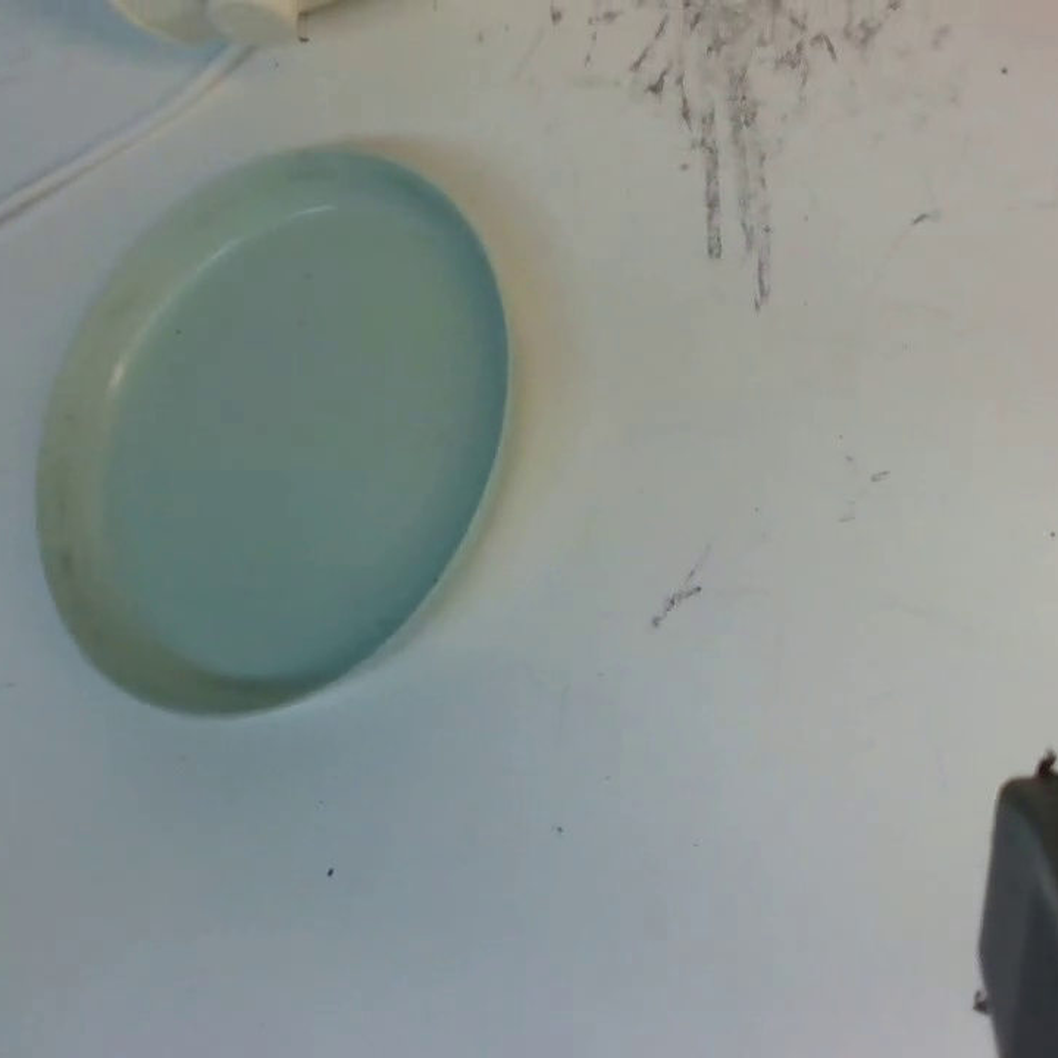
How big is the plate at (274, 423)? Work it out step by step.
True span ≈ 19.2 cm
Edge pixels: (145, 700), (399, 164)
Span in pixels = √((399 - 145)² + (700 - 164)²) = 593 px
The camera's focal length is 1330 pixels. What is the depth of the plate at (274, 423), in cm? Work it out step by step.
Depth = focal length · true span / span in pixels = 1330 · 19.2 / 593 = 43.1 cm
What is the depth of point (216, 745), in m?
0.43
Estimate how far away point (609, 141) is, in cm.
41.3
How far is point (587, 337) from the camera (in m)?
0.40
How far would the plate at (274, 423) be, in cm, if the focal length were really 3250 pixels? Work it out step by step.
Depth = focal length · true span / span in pixels = 3250 · 19.2 / 593 = 105.2 cm
